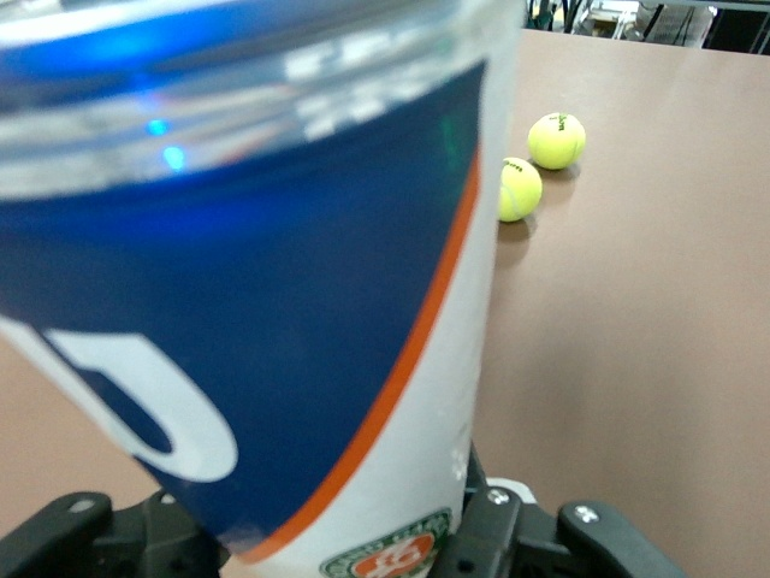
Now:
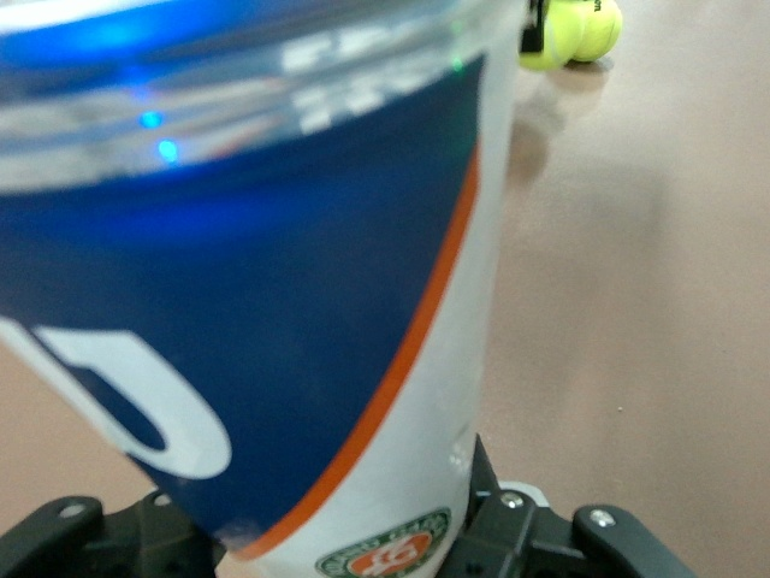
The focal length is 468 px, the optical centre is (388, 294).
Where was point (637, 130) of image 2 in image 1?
[599, 251]
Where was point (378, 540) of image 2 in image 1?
moved
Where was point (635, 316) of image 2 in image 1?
[590, 467]
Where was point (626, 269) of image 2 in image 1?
[584, 415]
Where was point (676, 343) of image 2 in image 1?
[625, 497]
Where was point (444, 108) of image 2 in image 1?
moved
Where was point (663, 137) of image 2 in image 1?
[623, 259]
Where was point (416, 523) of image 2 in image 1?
moved
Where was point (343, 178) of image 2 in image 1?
moved
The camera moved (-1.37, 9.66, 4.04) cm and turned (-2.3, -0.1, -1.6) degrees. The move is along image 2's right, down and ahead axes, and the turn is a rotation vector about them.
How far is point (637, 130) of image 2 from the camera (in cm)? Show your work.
Match in image 1: (599, 251)
Lens distortion: small
Without the rotation = (599, 251) rotated by (2.3, 0.1, 1.6) degrees = (602, 238)
Shift in y = 238 - 130 = 108 px
Pixels from centre = 238 - 294 = -56 px
Depth = (focal length · move down - pixels from centre · move ahead) / shift = (468 · 9.66 - (-56) · 4.04) / 108 = (4520.88 - (-226.24)) / 108 = 4747.12 / 108 = 44.0 cm
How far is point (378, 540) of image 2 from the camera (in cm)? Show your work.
Match in image 1: it moved, so can't triangulate
Depth ≈ 8.7 cm
